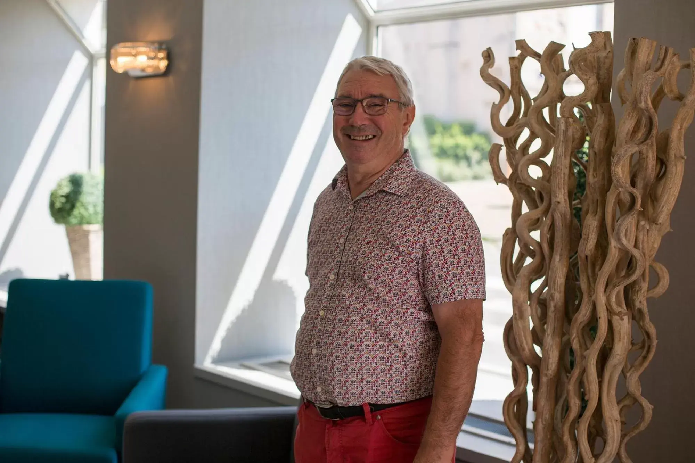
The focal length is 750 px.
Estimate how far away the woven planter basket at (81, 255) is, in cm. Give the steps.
Endpoints: (84, 224), (84, 279)
Real span ≈ 36.4 cm
Span in pixels = 279 − 224 = 55 px
Distance from the camera = focal length × real span ÷ span in pixels = 750 × 36.4 ÷ 55 = 496.4 cm
